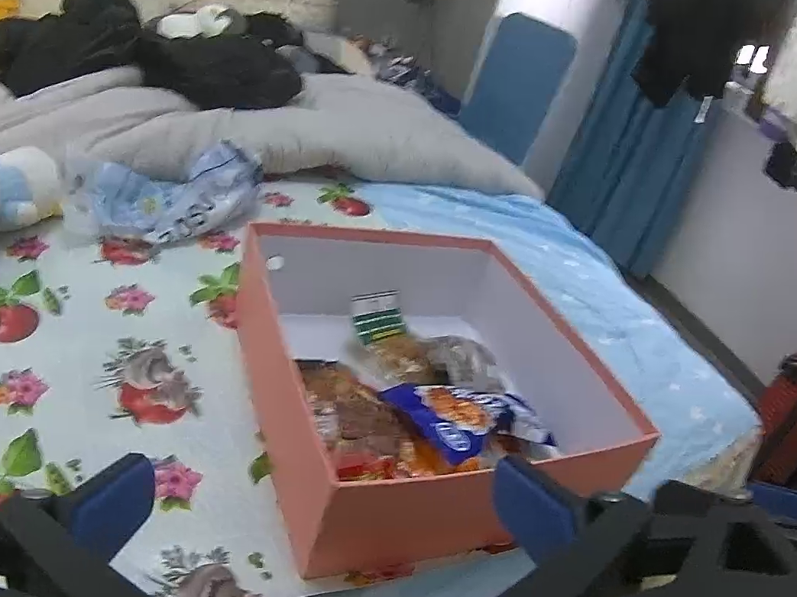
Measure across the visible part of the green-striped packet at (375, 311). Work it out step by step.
Actual size ≈ 5.3 cm
Edges: (370, 293), (383, 338)
Size in the image = √((383 - 370)² + (338 - 293)²) = 47 px
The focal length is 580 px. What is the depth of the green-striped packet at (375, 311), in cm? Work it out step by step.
Distance from the camera = focal length × actual size / size in the image = 580 × 5.3 / 47 = 65.4 cm
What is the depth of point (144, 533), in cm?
39.8
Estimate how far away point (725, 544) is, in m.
0.073
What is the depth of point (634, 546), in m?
0.079
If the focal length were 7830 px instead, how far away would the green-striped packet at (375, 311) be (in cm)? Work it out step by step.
Distance from the camera = focal length × actual size / size in the image = 7830 × 5.3 / 47 = 883.0 cm
